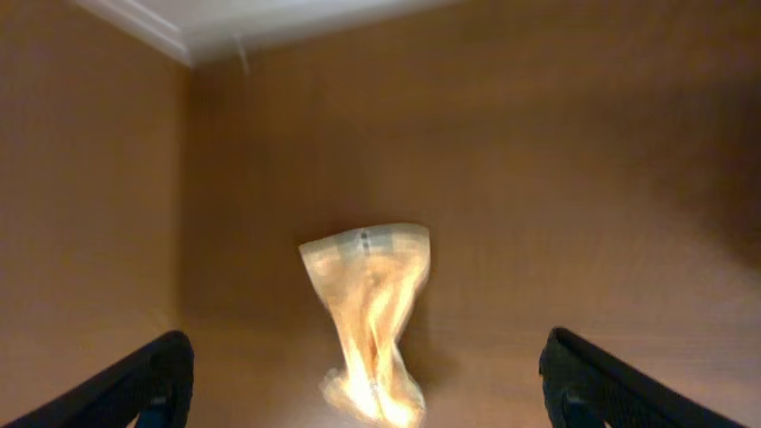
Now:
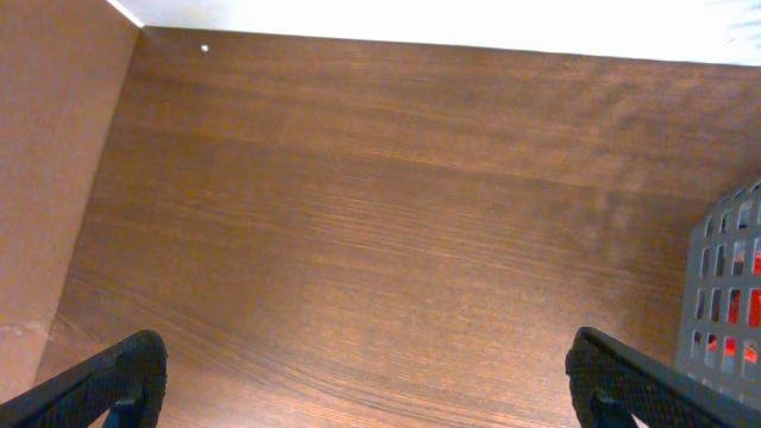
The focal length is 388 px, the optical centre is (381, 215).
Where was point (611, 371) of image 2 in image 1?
on the gripper
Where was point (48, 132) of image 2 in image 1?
[143, 173]
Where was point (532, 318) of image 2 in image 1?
[595, 239]
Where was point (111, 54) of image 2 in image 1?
[173, 97]
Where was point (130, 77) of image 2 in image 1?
[192, 113]
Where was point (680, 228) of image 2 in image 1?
[742, 115]
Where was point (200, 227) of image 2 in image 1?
[276, 224]
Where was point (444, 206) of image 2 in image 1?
[486, 153]
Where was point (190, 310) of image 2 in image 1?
[283, 297]
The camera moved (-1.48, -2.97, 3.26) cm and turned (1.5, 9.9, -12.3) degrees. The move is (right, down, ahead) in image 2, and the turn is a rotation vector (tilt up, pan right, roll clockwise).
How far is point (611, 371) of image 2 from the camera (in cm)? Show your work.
Match in image 1: it moves with the camera, so can't triangulate
Estimated depth ≈ 8.0 cm
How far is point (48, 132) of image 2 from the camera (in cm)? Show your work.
Match in image 1: (143, 173)
Lens distortion: small
Corrected for the turn = (143, 173) rotated by (-1.5, -9.9, 12.3) degrees = (57, 114)
Parallax in y = 114 − 132 = -18 px
Pixels from centre = 114 − 215 = -101 px
Depth = (focal length × move down − pixels from centre × move ahead) / parallax = (388 × (-2.97) − (-101) × 3.26) / (-18) = (-1152.36 − (-329.26)) / (-18) = -823.1 / (-18) = 45.7 cm
